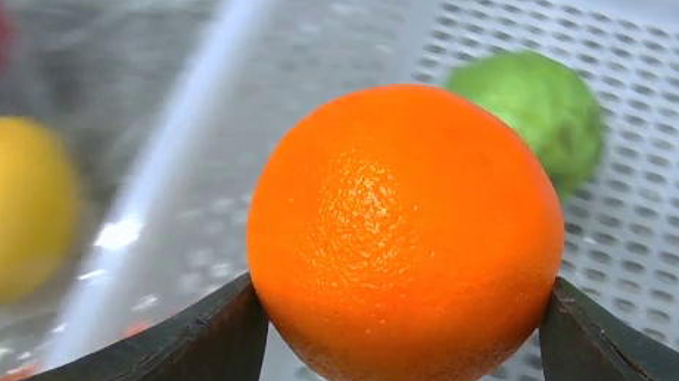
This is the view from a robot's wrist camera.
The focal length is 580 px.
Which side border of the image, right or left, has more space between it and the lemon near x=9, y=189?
right
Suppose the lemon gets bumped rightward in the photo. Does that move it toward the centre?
yes
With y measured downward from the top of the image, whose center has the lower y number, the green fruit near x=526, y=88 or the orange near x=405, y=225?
the green fruit
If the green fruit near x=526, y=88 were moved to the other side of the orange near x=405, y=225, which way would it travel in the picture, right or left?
left
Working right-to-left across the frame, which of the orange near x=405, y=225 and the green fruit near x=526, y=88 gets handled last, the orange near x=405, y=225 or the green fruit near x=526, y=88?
the orange
